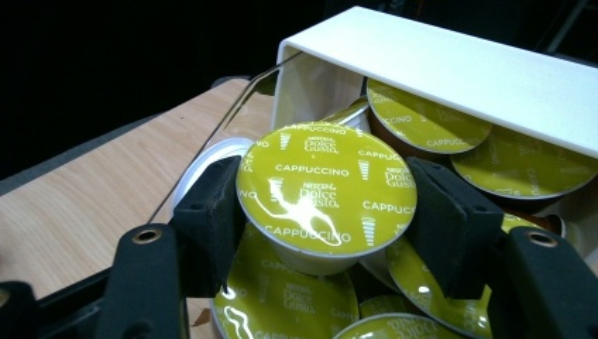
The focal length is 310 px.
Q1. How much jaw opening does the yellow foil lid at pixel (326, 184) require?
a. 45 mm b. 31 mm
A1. a.

